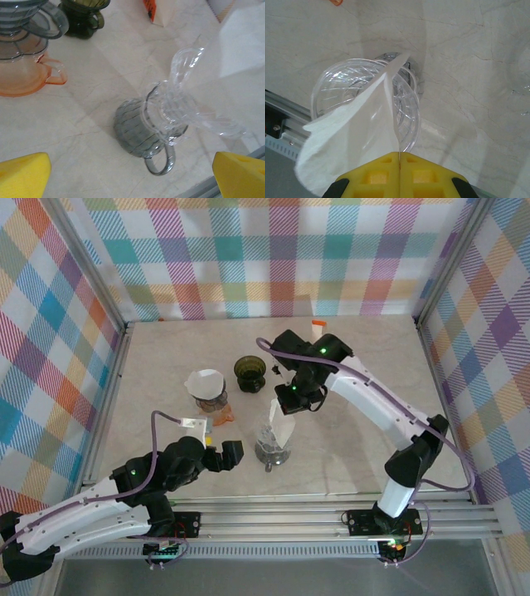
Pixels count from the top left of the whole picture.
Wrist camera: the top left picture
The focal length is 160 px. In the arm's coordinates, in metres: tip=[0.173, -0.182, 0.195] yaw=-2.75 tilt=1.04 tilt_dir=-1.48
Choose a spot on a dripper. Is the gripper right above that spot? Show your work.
Dripper: pixel (142, 132)
Where the gripper would land: (74, 178)
Offset right in the image ≈ 0.073 m
Offset up in the image ≈ 0.059 m
Image right, in the arm's axes = (cos(yaw), sin(yaw)) = (cos(-2.75), sin(-2.75)) = (-0.924, -0.382)
Image up, in the arm's axes = (-sin(yaw), cos(yaw)) = (0.382, -0.924)
Move = offset right × image right + offset up × image up = 0.073 × (-0.924, -0.382) + 0.059 × (0.382, -0.924) = (-0.045, -0.082) m
Target = tip + move = (0.173, -0.182) + (-0.045, -0.082) = (0.128, -0.264) m
Length of the move = √((-0.045)² + (-0.082)²) = 0.094 m
Lined up (within 0.02 m)? 0.094 ≥ 0.02, so no
